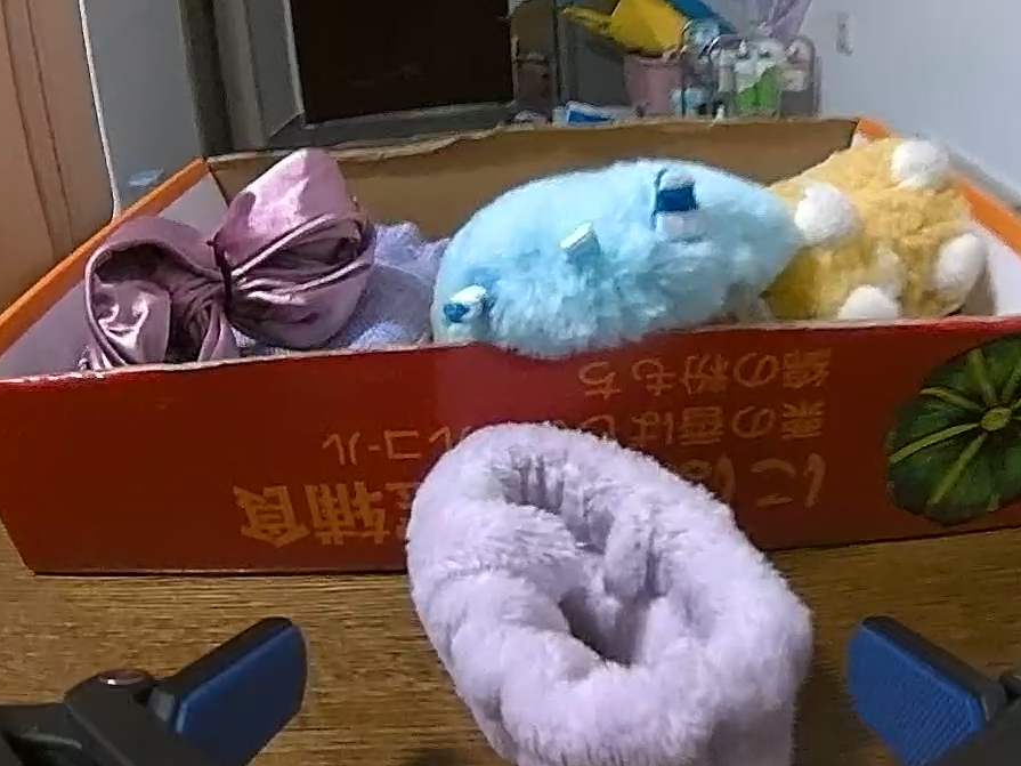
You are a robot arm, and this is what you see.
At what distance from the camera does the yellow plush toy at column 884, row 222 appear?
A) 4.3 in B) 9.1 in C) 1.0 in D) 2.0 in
B) 9.1 in
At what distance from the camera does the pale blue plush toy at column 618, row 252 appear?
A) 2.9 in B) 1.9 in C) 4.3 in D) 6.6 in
D) 6.6 in
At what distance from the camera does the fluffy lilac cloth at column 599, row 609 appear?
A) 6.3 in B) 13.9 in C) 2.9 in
A) 6.3 in
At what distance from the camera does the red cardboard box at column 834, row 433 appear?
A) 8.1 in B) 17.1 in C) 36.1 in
A) 8.1 in
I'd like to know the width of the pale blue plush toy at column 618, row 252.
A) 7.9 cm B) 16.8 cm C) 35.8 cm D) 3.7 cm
D) 3.7 cm
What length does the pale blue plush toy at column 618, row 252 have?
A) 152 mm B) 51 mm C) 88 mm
C) 88 mm
